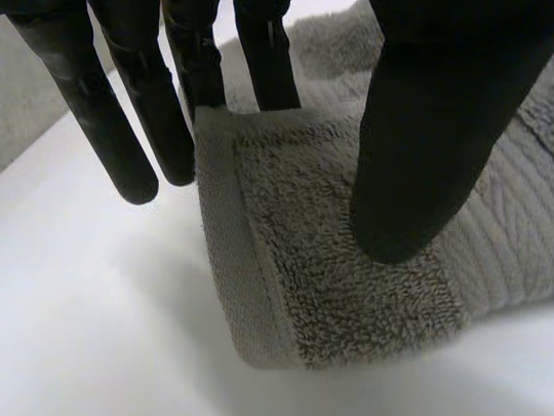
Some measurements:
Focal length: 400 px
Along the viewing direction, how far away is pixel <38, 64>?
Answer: 0.51 m or so.
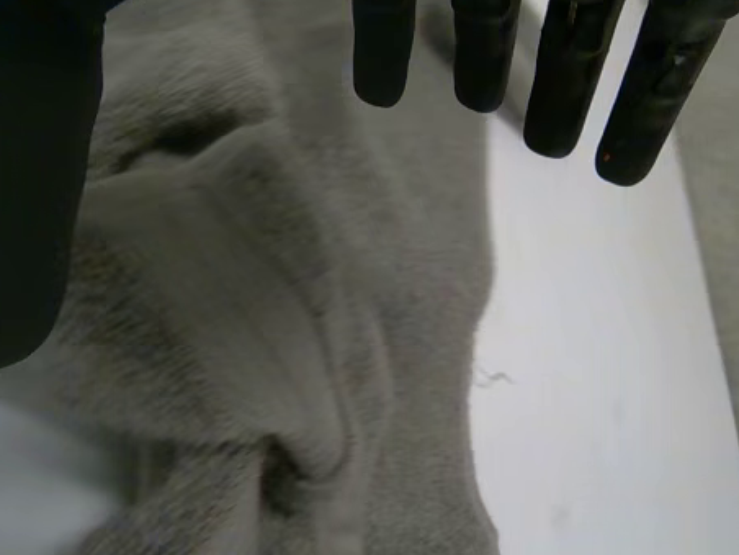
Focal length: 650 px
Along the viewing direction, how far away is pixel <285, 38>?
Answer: 0.31 m or so.
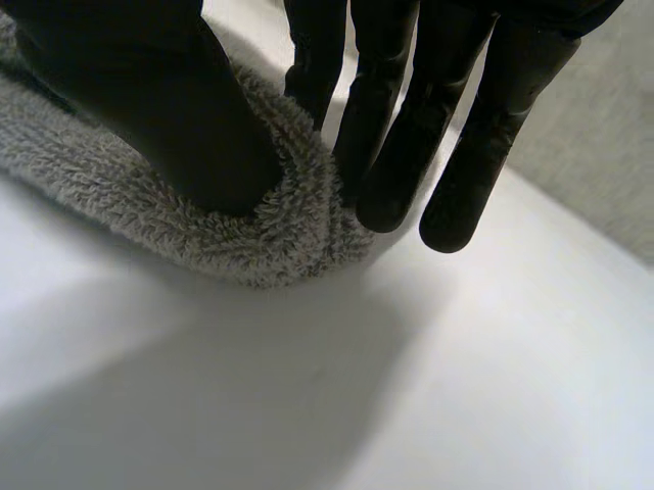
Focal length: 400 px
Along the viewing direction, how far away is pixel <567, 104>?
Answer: 0.53 m or so.
